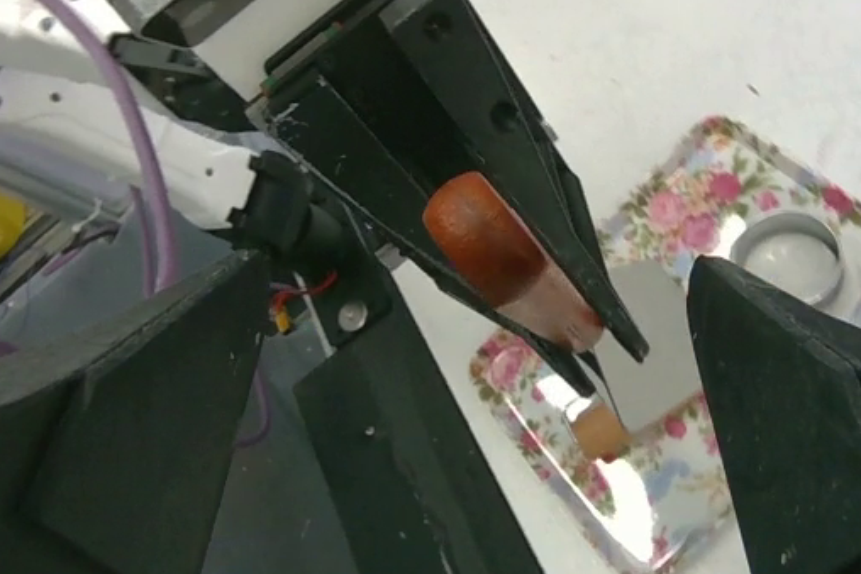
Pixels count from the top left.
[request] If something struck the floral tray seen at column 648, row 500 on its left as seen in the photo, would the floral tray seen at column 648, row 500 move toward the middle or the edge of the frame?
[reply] the edge
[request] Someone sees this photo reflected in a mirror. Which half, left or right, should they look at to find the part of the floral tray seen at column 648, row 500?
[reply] left
